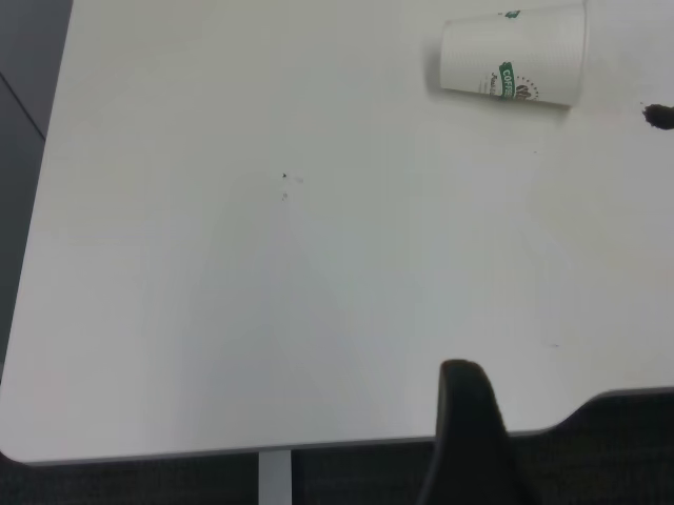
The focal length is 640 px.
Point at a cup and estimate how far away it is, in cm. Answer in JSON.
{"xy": [516, 55], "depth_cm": 55.1}
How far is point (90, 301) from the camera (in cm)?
51.5
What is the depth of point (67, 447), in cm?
46.2
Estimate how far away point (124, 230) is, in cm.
54.4
